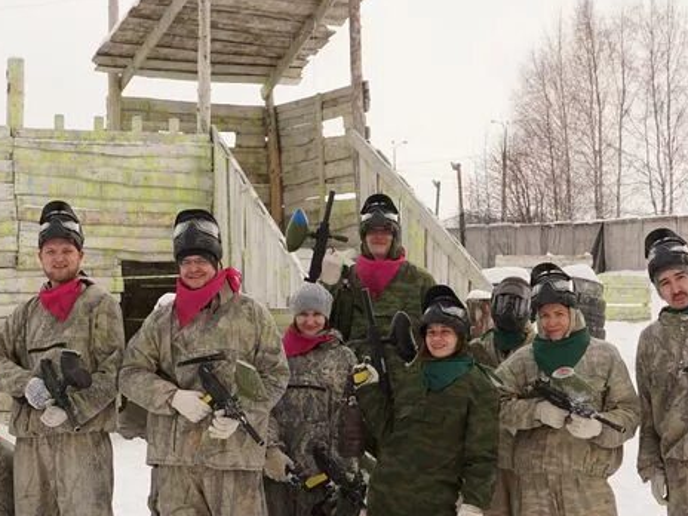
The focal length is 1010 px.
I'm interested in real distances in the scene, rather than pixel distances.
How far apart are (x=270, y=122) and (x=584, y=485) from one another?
8.43 m

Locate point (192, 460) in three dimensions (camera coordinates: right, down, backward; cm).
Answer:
(-68, 91, -445)

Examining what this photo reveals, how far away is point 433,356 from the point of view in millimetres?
4485

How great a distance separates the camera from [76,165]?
10649 millimetres

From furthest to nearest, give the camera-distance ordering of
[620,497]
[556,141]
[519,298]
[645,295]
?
[556,141] > [645,295] > [620,497] > [519,298]

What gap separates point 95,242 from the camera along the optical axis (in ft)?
35.0

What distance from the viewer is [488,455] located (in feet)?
14.2

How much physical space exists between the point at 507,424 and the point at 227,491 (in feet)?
4.20

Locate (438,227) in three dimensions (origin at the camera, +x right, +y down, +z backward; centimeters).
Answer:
(81, -26, -900)

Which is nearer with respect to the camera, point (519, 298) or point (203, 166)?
point (519, 298)

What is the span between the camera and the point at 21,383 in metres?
4.48

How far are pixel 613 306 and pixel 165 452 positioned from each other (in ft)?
56.0

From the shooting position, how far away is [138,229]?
10840 mm

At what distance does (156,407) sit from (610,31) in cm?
3403

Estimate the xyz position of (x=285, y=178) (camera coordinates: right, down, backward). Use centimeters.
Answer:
(-70, -93, -1193)

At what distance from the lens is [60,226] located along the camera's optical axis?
15.3 ft

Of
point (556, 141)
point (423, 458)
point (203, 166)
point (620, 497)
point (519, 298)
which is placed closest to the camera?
point (423, 458)

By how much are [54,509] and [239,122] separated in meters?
8.11

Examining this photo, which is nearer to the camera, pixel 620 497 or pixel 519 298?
pixel 519 298

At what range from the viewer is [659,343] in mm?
4494

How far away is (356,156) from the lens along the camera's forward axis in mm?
11035

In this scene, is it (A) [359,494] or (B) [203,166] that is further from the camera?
(B) [203,166]

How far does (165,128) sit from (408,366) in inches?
316
